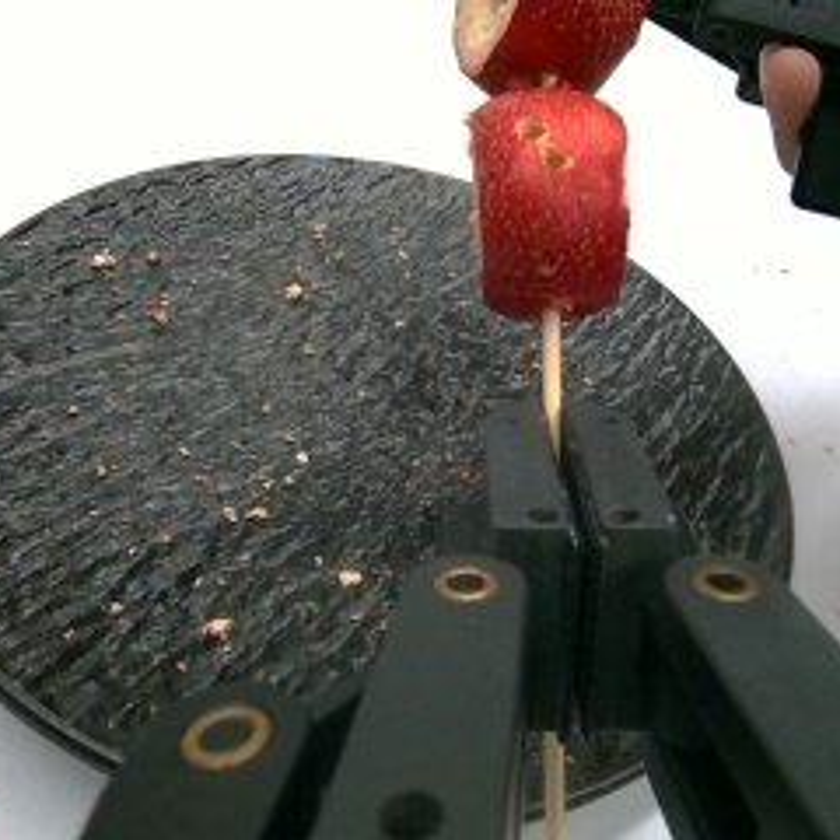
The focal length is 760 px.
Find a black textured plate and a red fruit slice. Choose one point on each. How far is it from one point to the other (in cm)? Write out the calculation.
Black textured plate: pixel (208, 365), depth ≈ 19.2 cm
Red fruit slice: pixel (547, 131), depth ≈ 9.2 cm
Offset in the image plane ≈ 7.9 cm
Depth offset = 19.2 − 9.2 = 10.0 cm
Straight-line distance = √(offset in the image plane² + depth offset²) = √(7.9² + 10.0²) = 12.7 cm
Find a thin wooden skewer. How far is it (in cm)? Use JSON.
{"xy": [551, 390], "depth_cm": 10.9}
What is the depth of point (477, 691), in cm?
5.8
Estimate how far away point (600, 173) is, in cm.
9.3
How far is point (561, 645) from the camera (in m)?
0.080
